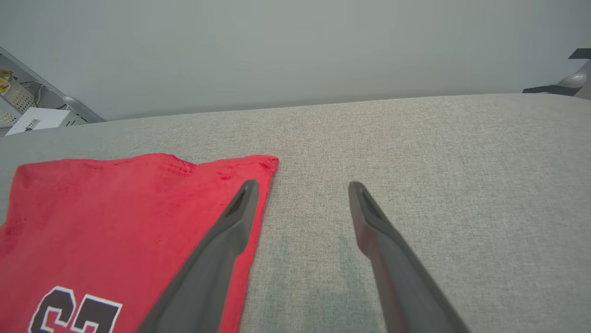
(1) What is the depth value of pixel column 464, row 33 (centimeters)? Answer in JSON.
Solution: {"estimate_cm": 34.8}
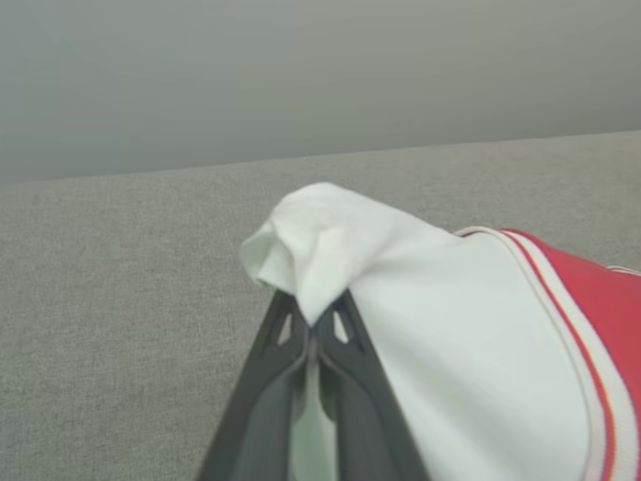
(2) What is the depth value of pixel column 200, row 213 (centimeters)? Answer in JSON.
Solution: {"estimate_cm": 31.6}
